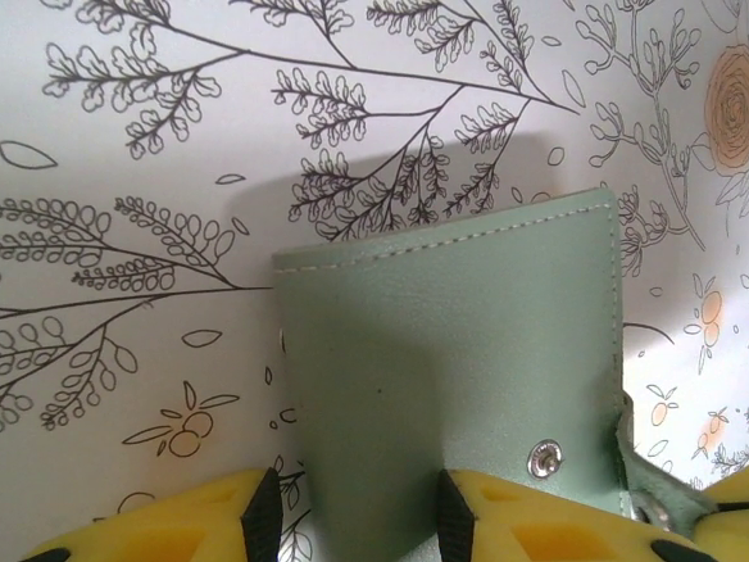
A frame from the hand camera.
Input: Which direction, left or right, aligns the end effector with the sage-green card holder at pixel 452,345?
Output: right
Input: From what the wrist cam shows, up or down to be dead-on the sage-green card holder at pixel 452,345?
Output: up
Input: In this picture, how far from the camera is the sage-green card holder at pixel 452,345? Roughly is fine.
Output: approximately 0.09 metres
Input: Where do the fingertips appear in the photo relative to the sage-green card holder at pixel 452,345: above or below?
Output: below
